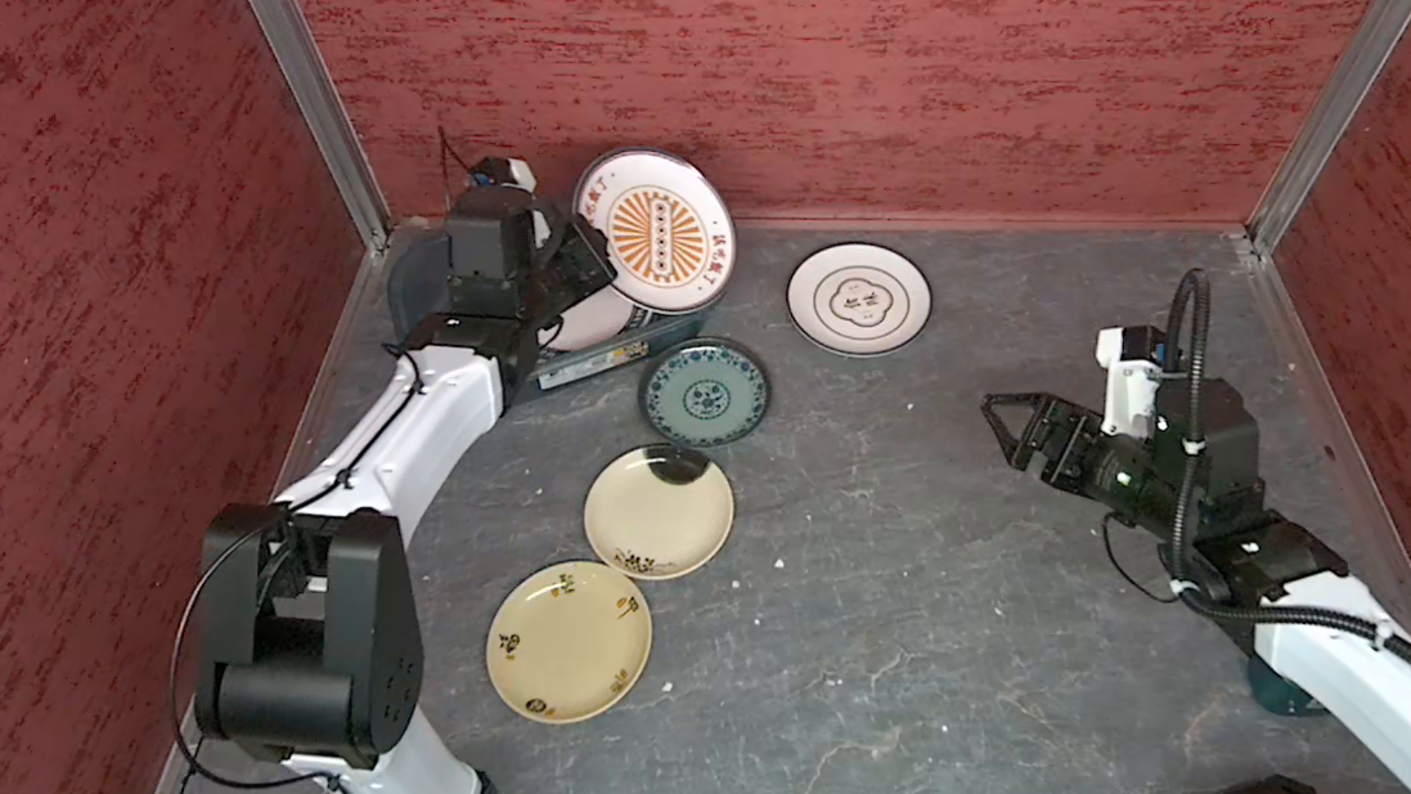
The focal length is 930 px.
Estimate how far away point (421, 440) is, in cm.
55.1
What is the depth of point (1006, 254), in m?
1.224
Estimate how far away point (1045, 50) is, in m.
1.074
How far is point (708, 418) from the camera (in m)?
1.052
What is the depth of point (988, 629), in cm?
89.8
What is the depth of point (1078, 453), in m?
0.735
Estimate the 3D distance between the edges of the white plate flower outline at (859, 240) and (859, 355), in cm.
17.2
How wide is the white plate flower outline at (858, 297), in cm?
18.8
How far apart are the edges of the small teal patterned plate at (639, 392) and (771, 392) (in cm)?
15.0
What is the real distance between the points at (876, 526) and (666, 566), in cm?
21.9
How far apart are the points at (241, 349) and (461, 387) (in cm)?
52.4
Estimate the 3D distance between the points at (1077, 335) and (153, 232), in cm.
98.1
